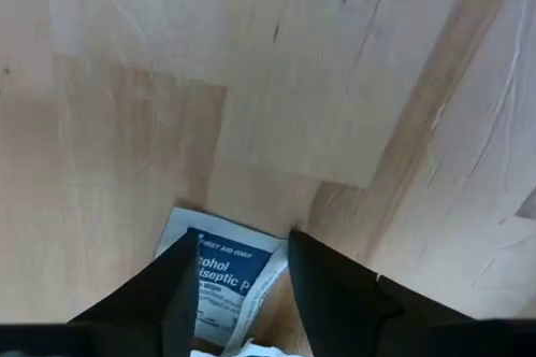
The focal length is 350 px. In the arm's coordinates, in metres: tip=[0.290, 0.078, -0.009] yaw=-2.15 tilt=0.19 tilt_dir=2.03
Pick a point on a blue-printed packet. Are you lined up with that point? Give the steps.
Blue-printed packet: at (223, 272)
Going straight down, the gripper lands at: (253, 253)
Gap right in the image ≈ -0.009 m
Gap up in the image ≈ -0.007 m
Image right, in the arm's axes = (cos(yaw), sin(yaw)) = (cos(-2.15), sin(-2.15)) = (-0.547, -0.837)
Image up, in the arm's axes = (-sin(yaw), cos(yaw)) = (0.837, -0.547)
Move = gap right × image right + gap up × image up = -0.009 × (-0.547, -0.837) + (-0.007) × (0.837, -0.547) = (-0.001, 0.011) m
Target = tip + move = (0.290, 0.078) + (-0.001, 0.011) = (0.289, 0.089) m
Distance to move = √((-0.001)² + 0.011²) = 0.011 m
Lined up (within 0.02 m)? 0.011 < 0.02, so yes
